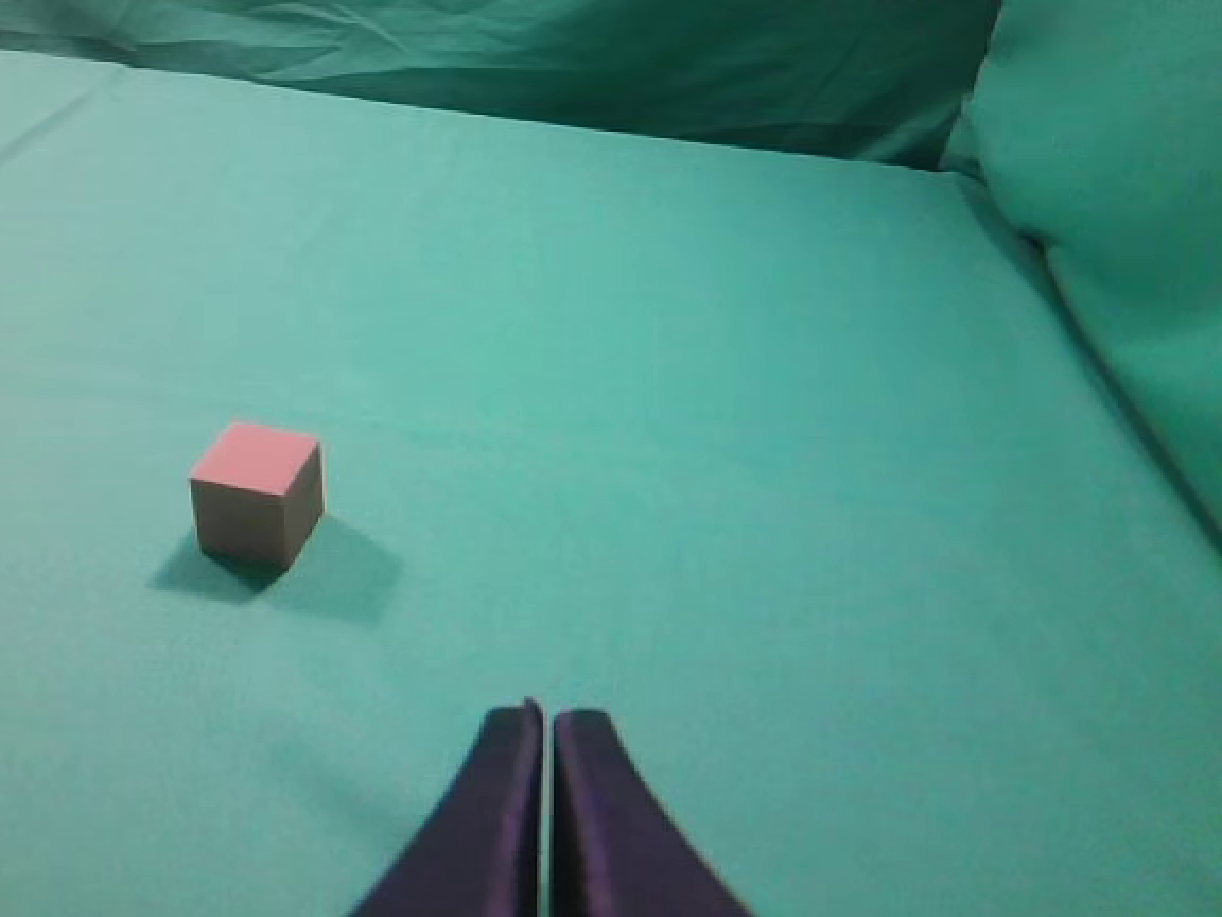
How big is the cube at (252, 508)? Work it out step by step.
Actual span ≈ 4.4 cm
Edges: (243, 558), (269, 427)
Span in the image = √((269 - 243)² + (558 - 427)²) = 134 px
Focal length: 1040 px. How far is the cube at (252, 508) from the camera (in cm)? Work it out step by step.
Depth = focal length · actual span / span in the image = 1040 · 4.4 / 134 = 34.1 cm
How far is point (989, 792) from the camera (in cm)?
28.0
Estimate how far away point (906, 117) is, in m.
0.665
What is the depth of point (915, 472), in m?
0.394
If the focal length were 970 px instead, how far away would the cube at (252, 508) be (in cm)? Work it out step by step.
Depth = focal length · actual span / span in the image = 970 · 4.4 / 134 = 31.9 cm
